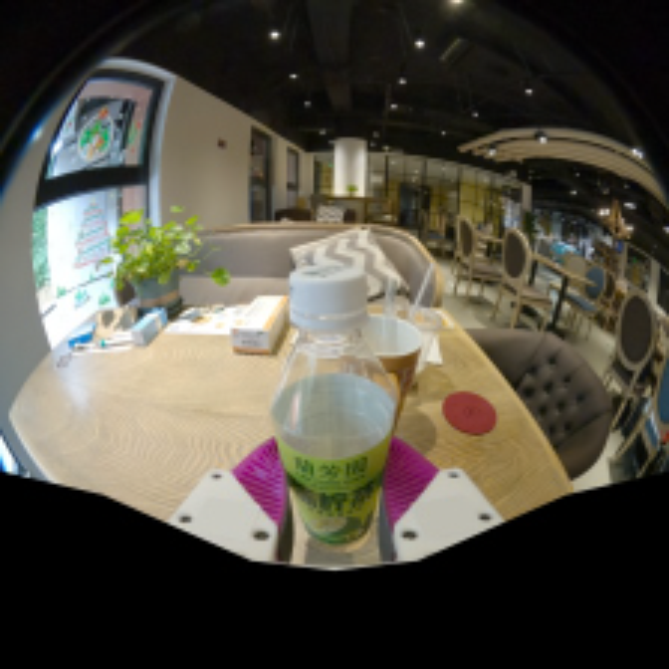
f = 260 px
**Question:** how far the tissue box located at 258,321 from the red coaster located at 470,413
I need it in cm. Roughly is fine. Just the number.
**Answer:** 38

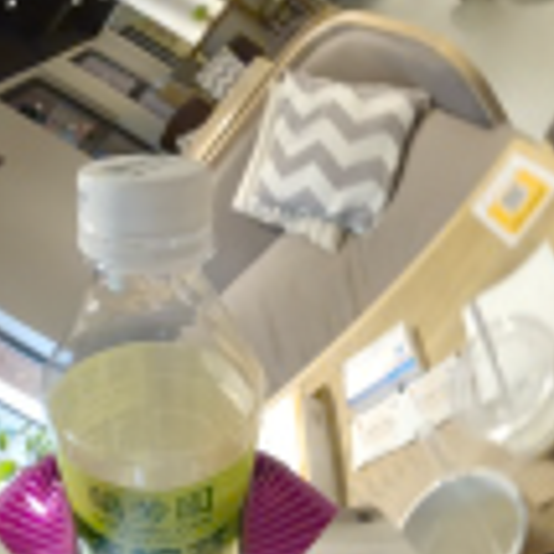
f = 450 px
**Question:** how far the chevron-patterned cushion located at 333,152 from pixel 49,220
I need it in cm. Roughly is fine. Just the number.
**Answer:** 205

